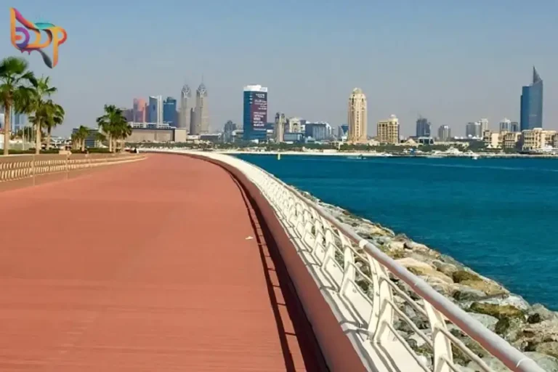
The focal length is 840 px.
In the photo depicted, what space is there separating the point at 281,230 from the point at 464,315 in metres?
10.1

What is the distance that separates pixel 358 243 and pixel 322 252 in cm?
318

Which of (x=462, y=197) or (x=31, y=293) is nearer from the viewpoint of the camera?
(x=31, y=293)

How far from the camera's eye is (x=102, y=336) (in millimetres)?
7234

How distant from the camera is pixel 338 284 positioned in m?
8.03

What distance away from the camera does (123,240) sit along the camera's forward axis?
14.6 metres

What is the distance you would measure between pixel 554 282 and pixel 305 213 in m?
14.2

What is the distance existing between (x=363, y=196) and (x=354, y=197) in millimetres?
1619

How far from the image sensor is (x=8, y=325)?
7562 millimetres

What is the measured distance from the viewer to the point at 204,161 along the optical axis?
79188 mm

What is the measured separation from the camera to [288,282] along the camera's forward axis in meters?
10.7

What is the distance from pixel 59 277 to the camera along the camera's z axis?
408 inches

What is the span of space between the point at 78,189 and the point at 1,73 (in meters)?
25.4

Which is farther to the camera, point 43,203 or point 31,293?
point 43,203

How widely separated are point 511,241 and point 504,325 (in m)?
24.4

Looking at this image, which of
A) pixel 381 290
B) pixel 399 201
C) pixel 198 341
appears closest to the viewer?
pixel 381 290

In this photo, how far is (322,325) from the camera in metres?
7.26

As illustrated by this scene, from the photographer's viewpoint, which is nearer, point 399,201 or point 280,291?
point 280,291

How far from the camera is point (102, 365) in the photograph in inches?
247

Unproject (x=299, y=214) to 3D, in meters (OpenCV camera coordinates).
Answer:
(0.32, 0.44, 12.88)

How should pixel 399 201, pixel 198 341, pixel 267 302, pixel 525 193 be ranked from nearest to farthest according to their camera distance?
1. pixel 198 341
2. pixel 267 302
3. pixel 399 201
4. pixel 525 193

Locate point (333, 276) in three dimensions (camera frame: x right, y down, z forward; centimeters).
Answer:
(55, 91, 852)

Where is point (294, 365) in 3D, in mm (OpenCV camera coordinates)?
(121, 1390, 6520)
